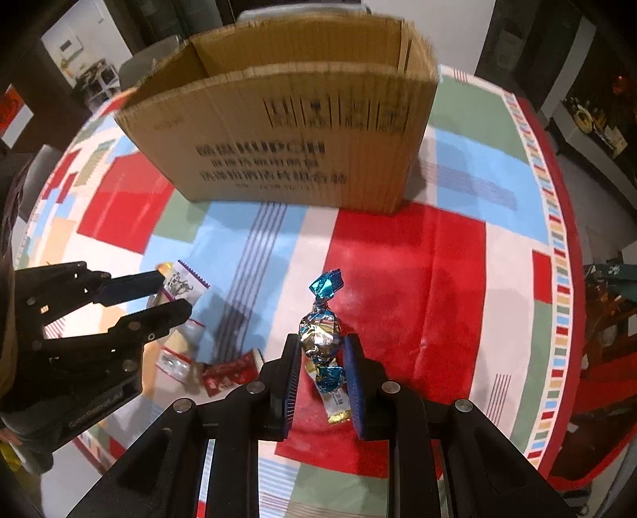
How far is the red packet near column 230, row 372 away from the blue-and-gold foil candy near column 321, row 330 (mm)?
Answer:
The distance separating the red packet near column 230, row 372 and the blue-and-gold foil candy near column 321, row 330 is roughly 111 mm.
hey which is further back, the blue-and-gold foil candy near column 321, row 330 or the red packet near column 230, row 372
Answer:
Of the blue-and-gold foil candy near column 321, row 330 and the red packet near column 230, row 372, the one with the larger depth is the red packet.
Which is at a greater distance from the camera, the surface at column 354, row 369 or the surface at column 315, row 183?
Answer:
Comparing how far the surface at column 354, row 369 and the surface at column 315, row 183 are from the camera, the farther is the surface at column 315, row 183.
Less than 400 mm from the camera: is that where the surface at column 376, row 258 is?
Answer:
Yes.
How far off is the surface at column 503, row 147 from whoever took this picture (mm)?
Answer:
Seen from the camera, the surface at column 503, row 147 lies at a depth of 251 mm.
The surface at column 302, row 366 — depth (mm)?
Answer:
Measured from the camera, the surface at column 302, row 366 is 195 mm away.
